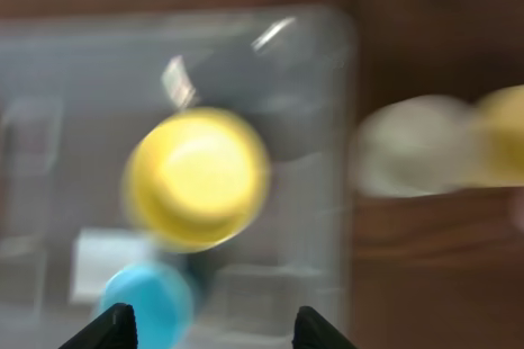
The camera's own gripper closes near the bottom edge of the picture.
Say whether the arm needs to shift left or right to align with the yellow bowl at x=197, y=167.
(1) left (2) right
(1) left
Q: lateral offset of the container at x=19, y=105 from the end effector's fingertips.
(1) right: 23.0 cm (2) left: 23.0 cm
(2) left: 23.0 cm
Is the container at x=19, y=105 still farther away than 90 cm along the line the tool tip is pointing?
(1) No (2) Yes
(1) No
Tool tip moves 35 cm along its heading. Still short of the yellow bowl at x=197, y=167 afterwards?
(1) No (2) Yes
(1) No
